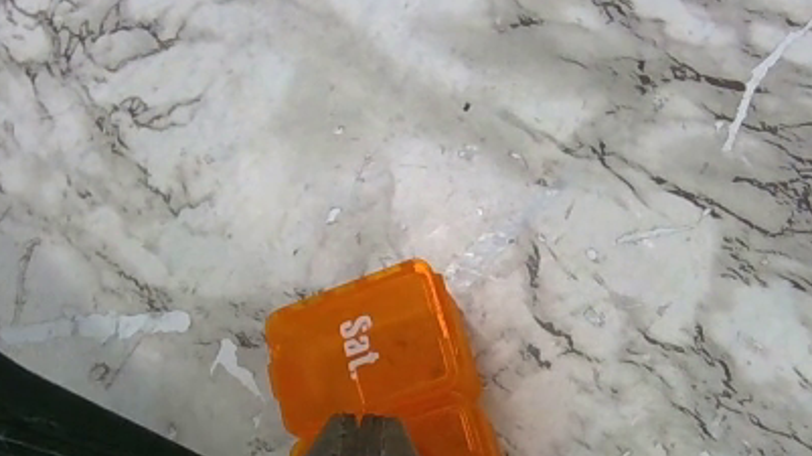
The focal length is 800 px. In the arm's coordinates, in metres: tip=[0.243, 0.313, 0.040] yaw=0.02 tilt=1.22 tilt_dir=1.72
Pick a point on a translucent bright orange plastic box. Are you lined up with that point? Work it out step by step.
Translucent bright orange plastic box: at (375, 347)
Spot straight below the gripper: (408, 454)
Offset right in the image: about 0.001 m
Offset up in the image: about 0.018 m
Image right, in the arm's axes = (cos(yaw), sin(yaw)) = (cos(0.02), sin(0.02)) = (1.000, 0.020)
Image up, in the arm's axes = (-sin(yaw), cos(yaw)) = (-0.020, 1.000)
Move = offset right * image right + offset up * image up = 0.001 * (1.000, 0.020) + 0.018 * (-0.020, 1.000) = (0.001, 0.018) m
Goal = tip + move = (0.243, 0.313) + (0.001, 0.018) = (0.244, 0.331) m
Distance to move = sqrt(0.001^2 + 0.018^2) = 0.018 m
Lined up (within 0.02 m)? 0.018 < 0.02, so yes
